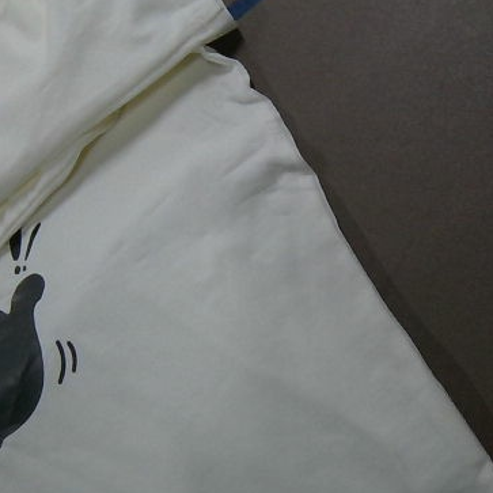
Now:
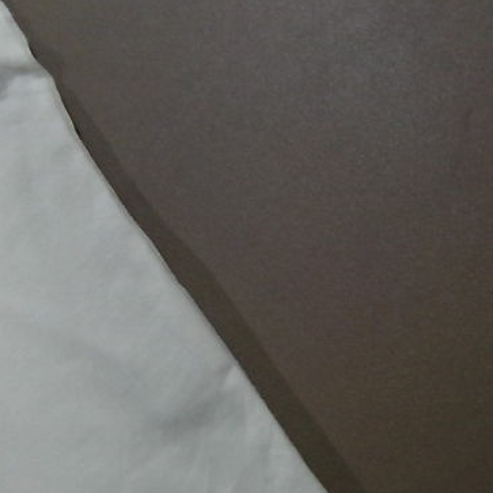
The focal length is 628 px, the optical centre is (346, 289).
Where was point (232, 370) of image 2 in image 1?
[487, 466]
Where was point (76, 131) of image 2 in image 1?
[340, 227]
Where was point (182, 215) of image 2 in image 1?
[437, 315]
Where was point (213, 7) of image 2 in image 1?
[471, 122]
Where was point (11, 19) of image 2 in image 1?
[279, 118]
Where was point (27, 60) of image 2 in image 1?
[296, 159]
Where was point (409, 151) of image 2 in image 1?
out of view
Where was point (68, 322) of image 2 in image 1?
[332, 399]
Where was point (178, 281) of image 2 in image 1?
[433, 375]
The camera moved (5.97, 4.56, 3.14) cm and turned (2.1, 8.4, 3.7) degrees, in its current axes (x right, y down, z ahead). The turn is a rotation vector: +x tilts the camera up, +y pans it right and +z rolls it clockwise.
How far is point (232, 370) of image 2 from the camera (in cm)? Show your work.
In image 1: (487, 466)
Lens distortion: small
Corrected for the turn = (487, 466) rotated by (-2.1, -8.4, -3.7) degrees = (405, 480)
Shift in x = 405 - 232 = 173 px
Pixels from centre = 405 - 346 = 59 px
Depth = (focal length · move right - pixels from centre · move ahead) / shift = (628 · 5.97 - 59 · 3.14) / 173 = (3749.16 - 185.26) / 173 = 3563.9 / 173 = 20.6 cm
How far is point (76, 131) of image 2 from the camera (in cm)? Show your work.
In image 1: (340, 227)
Lens distortion: small
Corrected for the turn = (340, 227) rotated by (-2.1, -8.4, -3.7) degrees = (244, 253)
Shift in x = 244 - 76 = 168 px
Pixels from centre = 244 - 346 = -102 px
Depth = (focal length · move right - pixels from centre · move ahead) / shift = (628 · 5.97 - (-102) · 3.14) / 168 = (3749.16 - (-320.28)) / 168 = 4069.44 / 168 = 24.2 cm
